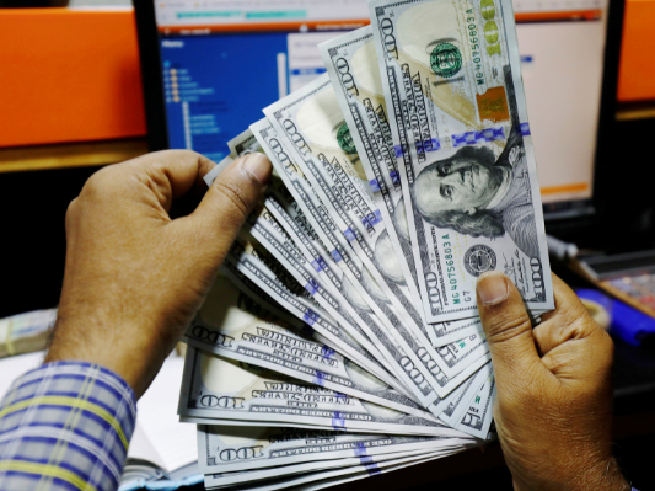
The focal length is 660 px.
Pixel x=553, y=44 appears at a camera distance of 0.45 m.
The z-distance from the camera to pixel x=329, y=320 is 0.31 m.
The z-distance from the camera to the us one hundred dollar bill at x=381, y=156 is 0.31 m.
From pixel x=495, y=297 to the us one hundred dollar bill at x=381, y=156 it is 0.08 m.
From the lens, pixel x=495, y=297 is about 0.29 m away.
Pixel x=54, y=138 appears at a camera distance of 0.41 m.
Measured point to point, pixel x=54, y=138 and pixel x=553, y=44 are 0.33 m apart.
